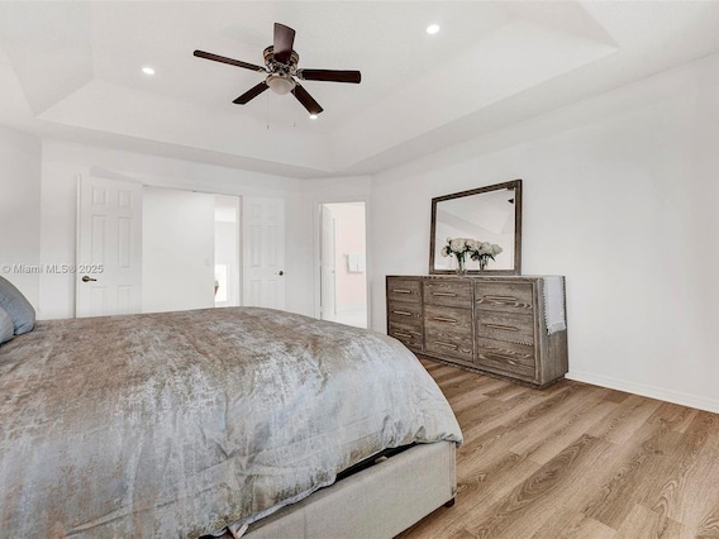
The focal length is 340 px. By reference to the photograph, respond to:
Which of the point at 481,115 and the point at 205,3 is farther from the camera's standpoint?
the point at 481,115

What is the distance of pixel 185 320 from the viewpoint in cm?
189

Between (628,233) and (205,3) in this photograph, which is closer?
(205,3)

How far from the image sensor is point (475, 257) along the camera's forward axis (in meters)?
3.58

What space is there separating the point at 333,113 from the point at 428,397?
11.3 ft

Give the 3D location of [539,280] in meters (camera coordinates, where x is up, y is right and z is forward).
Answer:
(-0.09, 1.44, 2.76)

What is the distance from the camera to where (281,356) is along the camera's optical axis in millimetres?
1156

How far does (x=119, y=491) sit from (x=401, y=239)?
4.07 metres

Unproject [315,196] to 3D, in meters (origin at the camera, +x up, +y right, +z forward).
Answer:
(1.11, -0.68, 5.11)

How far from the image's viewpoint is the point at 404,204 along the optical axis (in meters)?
4.51

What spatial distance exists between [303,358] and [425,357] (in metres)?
2.74

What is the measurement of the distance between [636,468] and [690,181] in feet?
6.62

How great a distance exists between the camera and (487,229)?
3.59m

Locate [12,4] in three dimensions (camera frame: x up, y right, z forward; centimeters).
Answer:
(156, -205, 190)

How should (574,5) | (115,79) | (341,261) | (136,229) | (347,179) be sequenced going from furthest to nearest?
(341,261) > (347,179) > (136,229) > (115,79) > (574,5)

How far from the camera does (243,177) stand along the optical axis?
4.61 m

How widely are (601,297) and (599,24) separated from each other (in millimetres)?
1962

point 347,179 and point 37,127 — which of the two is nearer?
point 37,127

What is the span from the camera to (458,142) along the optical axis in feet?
12.4

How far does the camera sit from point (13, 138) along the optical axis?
3.05m

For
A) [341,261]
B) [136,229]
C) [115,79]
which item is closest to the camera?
[115,79]

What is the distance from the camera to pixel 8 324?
139cm

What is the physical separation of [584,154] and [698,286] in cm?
129
